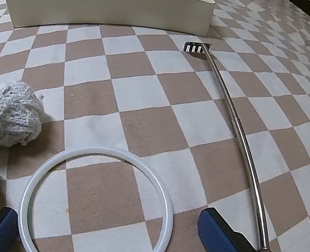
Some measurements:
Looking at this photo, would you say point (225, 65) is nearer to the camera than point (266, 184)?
nope
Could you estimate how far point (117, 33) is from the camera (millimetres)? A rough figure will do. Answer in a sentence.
The range from the camera to point (117, 33) is 224 mm.
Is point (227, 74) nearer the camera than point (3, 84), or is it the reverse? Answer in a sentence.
Of point (227, 74) and point (3, 84), the lower depth value goes to point (3, 84).
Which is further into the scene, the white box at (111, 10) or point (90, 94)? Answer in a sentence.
Of the white box at (111, 10) and point (90, 94), the camera is farther from the white box at (111, 10).
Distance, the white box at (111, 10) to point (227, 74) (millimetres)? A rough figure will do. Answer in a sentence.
The white box at (111, 10) and point (227, 74) sit about 151 mm from each other.
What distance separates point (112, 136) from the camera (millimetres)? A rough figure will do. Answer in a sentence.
Point (112, 136) has a depth from the camera of 133 mm.
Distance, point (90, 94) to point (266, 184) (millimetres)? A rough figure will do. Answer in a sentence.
The Euclidean distance from point (90, 94) to point (266, 184) measures 144 mm.
